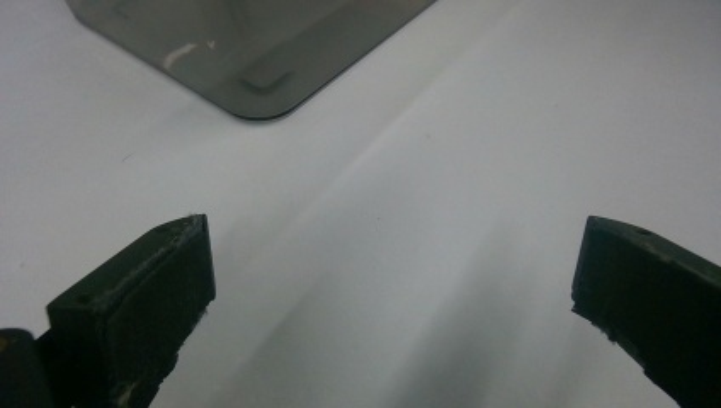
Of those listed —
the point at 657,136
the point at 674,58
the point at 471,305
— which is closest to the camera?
the point at 471,305

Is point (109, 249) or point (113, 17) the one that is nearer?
point (109, 249)

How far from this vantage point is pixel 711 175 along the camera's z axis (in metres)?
0.17

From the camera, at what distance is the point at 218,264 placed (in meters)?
0.13

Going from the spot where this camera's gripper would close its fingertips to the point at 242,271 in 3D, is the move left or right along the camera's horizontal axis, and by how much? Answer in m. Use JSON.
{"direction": "left", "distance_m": 0.052}

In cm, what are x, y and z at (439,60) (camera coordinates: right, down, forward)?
(4.4, -8.0, 20.5)

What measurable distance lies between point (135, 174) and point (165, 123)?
31mm

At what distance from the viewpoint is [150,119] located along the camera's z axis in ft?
0.56

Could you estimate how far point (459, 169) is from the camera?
0.532ft

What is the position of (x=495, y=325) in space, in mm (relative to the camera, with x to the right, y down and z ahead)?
(46, 41, 125)

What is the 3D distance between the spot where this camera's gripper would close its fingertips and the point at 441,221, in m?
0.04

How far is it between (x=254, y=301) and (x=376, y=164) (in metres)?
0.08

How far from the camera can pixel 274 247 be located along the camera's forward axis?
5.43 inches

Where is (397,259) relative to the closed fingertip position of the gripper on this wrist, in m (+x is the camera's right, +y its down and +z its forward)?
(0.004, 0.013, 0.024)

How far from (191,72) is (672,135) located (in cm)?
24.3

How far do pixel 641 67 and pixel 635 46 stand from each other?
20 millimetres

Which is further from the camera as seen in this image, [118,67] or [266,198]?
[118,67]

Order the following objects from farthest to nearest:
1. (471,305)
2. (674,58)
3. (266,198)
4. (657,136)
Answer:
(674,58) > (657,136) > (266,198) > (471,305)

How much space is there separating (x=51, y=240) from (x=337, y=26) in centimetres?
17.7

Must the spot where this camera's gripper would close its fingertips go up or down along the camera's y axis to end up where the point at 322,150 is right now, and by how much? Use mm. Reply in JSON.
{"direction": "up", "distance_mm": 31}

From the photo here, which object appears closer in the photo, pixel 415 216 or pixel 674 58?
pixel 415 216

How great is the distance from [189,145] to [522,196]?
0.15 metres

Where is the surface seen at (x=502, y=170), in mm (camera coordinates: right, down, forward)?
(62, -15, 162)

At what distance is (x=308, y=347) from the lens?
11.9 cm

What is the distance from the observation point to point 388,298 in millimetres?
129

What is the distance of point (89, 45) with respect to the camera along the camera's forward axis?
202 mm

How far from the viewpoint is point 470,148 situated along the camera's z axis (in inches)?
6.67
